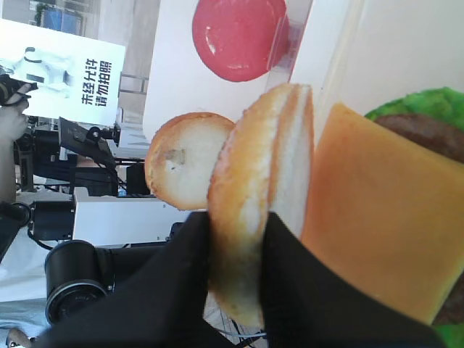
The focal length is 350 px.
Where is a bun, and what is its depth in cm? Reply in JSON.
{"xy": [185, 146], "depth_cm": 30.5}
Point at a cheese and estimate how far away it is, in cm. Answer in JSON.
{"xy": [384, 226], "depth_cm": 15.0}
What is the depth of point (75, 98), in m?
2.85
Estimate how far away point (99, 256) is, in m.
0.44
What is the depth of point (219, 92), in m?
0.41
